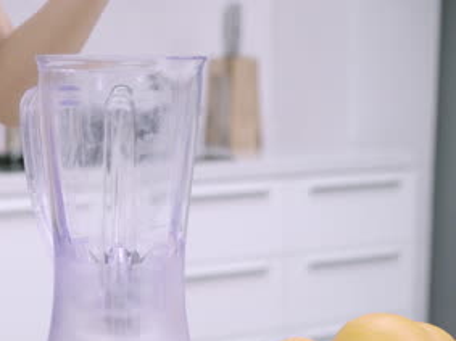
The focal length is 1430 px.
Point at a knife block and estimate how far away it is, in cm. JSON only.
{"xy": [232, 108], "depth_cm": 279.3}
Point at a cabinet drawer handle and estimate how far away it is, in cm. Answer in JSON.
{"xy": [353, 259], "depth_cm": 269.8}
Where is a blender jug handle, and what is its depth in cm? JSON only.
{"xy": [36, 160], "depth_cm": 128.7}
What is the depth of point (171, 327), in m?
1.265
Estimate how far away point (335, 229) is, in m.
2.667
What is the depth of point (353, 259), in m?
2.698
